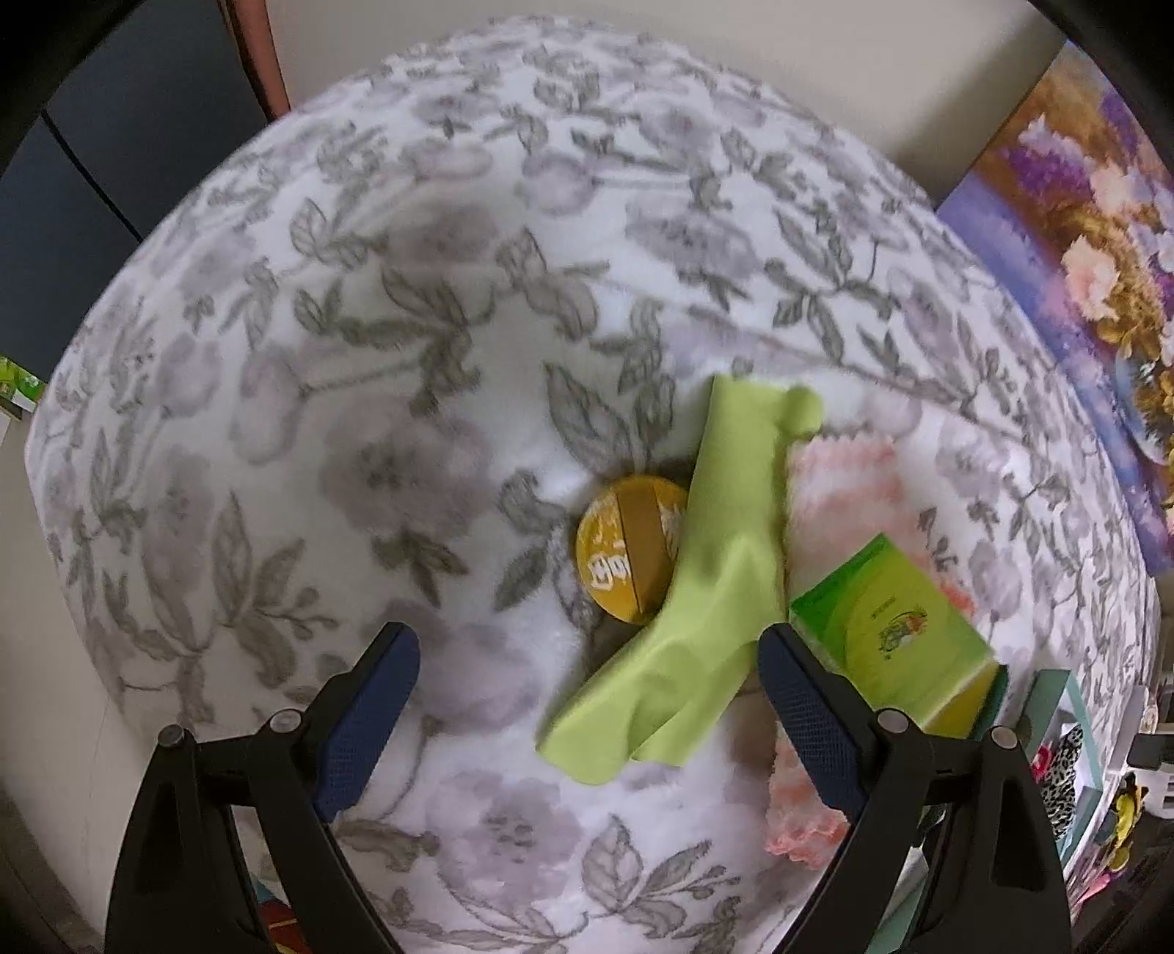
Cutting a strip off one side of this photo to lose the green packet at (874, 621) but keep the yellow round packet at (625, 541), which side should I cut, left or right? Right.
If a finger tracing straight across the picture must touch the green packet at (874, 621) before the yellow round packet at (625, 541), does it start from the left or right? Right.
